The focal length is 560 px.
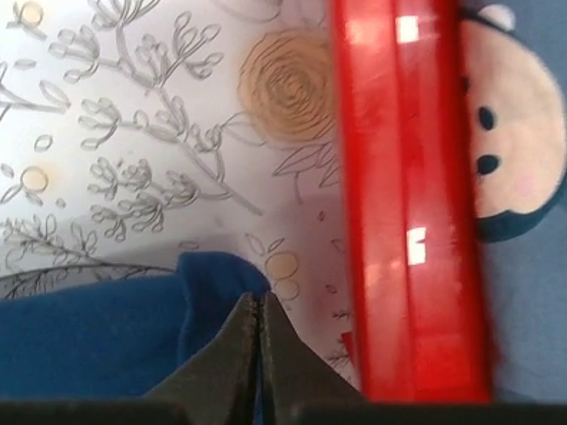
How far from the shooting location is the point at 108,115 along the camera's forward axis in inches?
7.52

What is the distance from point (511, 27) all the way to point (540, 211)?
0.058m

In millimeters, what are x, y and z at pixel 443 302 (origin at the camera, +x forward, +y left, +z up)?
(206, -58, -33)

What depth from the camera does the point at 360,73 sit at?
0.397 ft

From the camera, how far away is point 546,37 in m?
0.165

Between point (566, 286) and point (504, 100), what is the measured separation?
6.7 centimetres

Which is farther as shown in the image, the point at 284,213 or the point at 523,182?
the point at 284,213

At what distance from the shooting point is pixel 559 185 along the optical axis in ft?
0.588

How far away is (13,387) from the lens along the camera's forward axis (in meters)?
0.179

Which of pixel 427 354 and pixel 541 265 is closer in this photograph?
pixel 541 265

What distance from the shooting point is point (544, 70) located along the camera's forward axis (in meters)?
0.168

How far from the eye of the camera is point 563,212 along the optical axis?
0.598ft

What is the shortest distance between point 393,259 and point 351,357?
3.99 inches

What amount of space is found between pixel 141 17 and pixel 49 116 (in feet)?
0.149

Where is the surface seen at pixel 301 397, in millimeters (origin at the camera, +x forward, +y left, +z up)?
(81, -3, -27)

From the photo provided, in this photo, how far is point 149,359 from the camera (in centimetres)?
18.5

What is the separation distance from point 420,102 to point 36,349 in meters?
0.151

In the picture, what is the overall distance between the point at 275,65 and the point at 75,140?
0.241ft

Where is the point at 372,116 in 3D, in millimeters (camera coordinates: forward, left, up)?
(123, -19, 21)

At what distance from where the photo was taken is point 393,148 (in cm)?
12.6

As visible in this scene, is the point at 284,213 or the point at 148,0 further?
the point at 284,213
